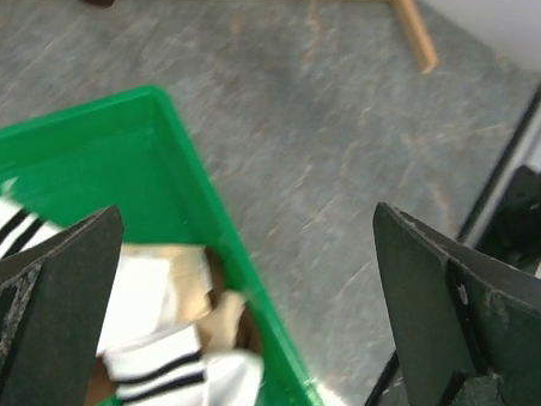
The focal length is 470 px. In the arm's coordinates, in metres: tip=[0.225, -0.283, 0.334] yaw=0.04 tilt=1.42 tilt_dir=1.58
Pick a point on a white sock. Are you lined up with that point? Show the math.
White sock: at (158, 373)
Where the gripper would land if it went straight down: (185, 351)
Gap right in the image ≈ -0.020 m
Gap up in the image ≈ -0.015 m
Image right, in the arm's axes = (cos(yaw), sin(yaw)) = (cos(0.04), sin(0.04)) = (0.999, 0.040)
Image up, in the arm's axes = (-sin(yaw), cos(yaw)) = (-0.040, 0.999)
Move = gap right × image right + gap up × image up = -0.020 × (0.999, 0.040) + (-0.015) × (-0.040, 0.999) = (-0.019, -0.016) m
Target = tip + move = (0.225, -0.283) + (-0.019, -0.016) = (0.206, -0.299) m
Distance to move = √((-0.019)² + (-0.016)²) = 0.025 m
Lined up (within 0.02 m)? 0.025 ≥ 0.02, so no
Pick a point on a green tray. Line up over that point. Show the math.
Green tray: at (119, 150)
Where the gripper would land if it went straight down: (185, 351)
Gap right in the image ≈ -0.081 m
Gap up in the image ≈ 0.200 m
Image right, in the arm's axes = (cos(yaw), sin(yaw)) = (cos(0.04), sin(0.04)) = (0.999, 0.040)
Image up, in the arm's axes = (-sin(yaw), cos(yaw)) = (-0.040, 0.999)
Move = gap right × image right + gap up × image up = -0.081 × (0.999, 0.040) + 0.200 × (-0.040, 0.999) = (-0.089, 0.197) m
Target = tip + move = (0.225, -0.283) + (-0.089, 0.197) = (0.136, -0.086) m
Distance to move = √((-0.089)² + 0.197²) = 0.216 m
Already lined up (within 0.02 m)? 0.216 ≥ 0.02, so no
